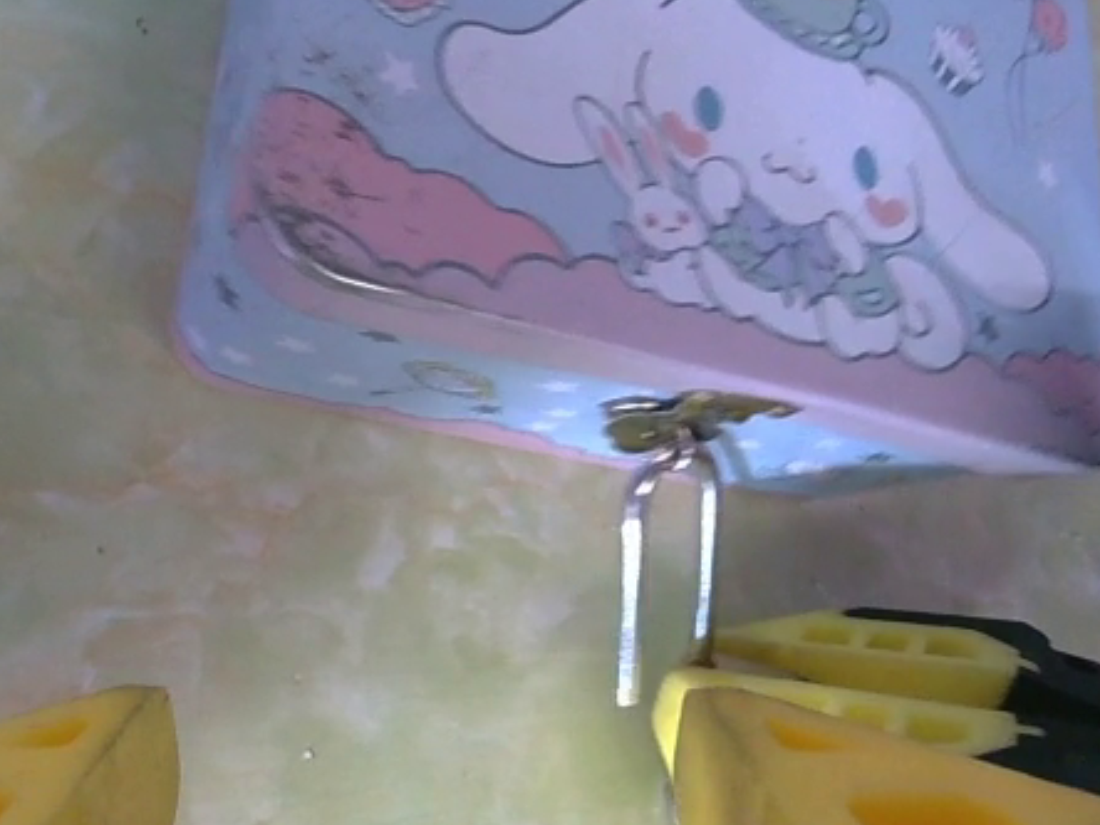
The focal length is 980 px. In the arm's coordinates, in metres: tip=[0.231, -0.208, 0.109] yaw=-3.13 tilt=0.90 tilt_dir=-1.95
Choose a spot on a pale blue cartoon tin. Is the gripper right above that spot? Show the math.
Pale blue cartoon tin: at (637, 85)
Where the gripper would land: (203, 671)
Error right in the picture ≈ 0.044 m
Error up in the picture ≈ 0.089 m
Picture right, in the arm's axes = (cos(yaw), sin(yaw)) = (cos(-3.13), sin(-3.13)) = (-1.000, -0.012)
Picture up, in the arm's axes = (-sin(yaw), cos(yaw)) = (0.012, -1.000)
Move = error right · picture right + error up · picture up = 0.044 · (-1.000, -0.012) + 0.089 · (0.012, -1.000) = (-0.043, -0.090) m
Target = tip + move = (0.231, -0.208) + (-0.043, -0.090) = (0.188, -0.298) m
Length of the move = √((-0.043)² + (-0.090)²) = 0.100 m
Lined up (within 0.02 m)? 0.100 ≥ 0.02, so no
